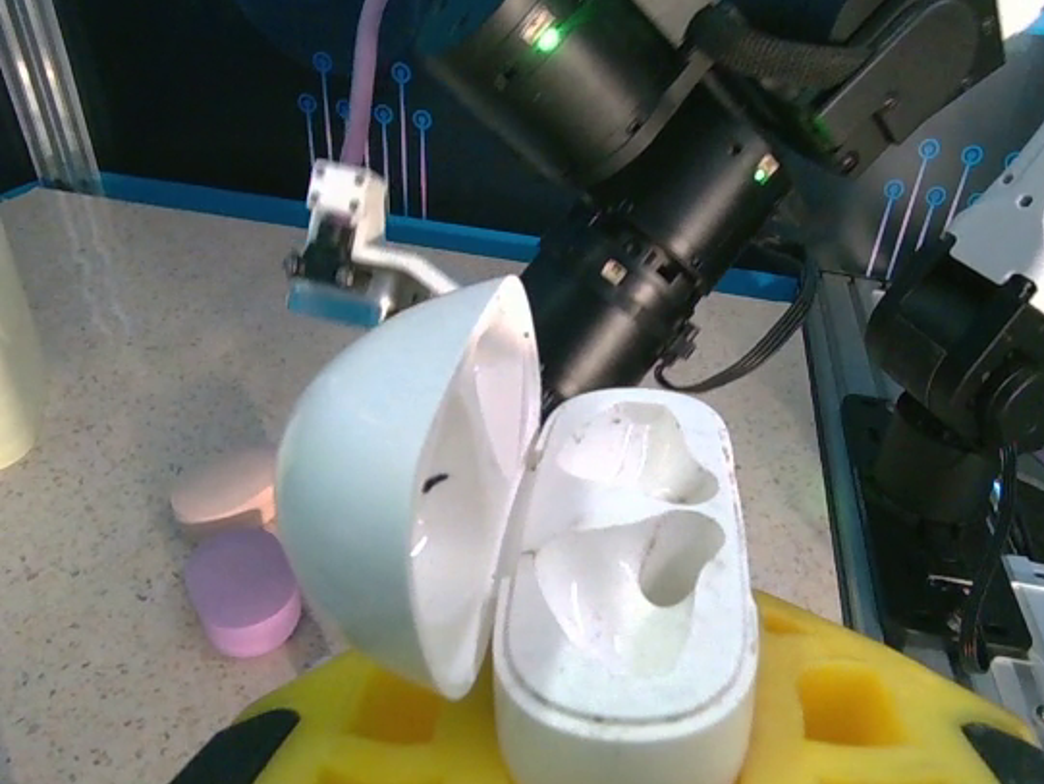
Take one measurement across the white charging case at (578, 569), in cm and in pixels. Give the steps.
Real size ≈ 4.2 cm
Opposite edges: (346, 352), (749, 729)
Size in pixels = √((749 − 346)² + (729 − 352)²) = 552 px
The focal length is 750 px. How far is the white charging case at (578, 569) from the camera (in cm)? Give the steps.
Distance = focal length × real size / size in pixels = 750 × 4.2 / 552 = 5.7 cm
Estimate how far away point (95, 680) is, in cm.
30.0
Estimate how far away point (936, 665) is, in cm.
34.9
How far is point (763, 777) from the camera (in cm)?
5.4
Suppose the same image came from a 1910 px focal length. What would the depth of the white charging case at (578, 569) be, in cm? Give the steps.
Distance = focal length × real size / size in pixels = 1910 × 4.2 / 552 = 14.5 cm
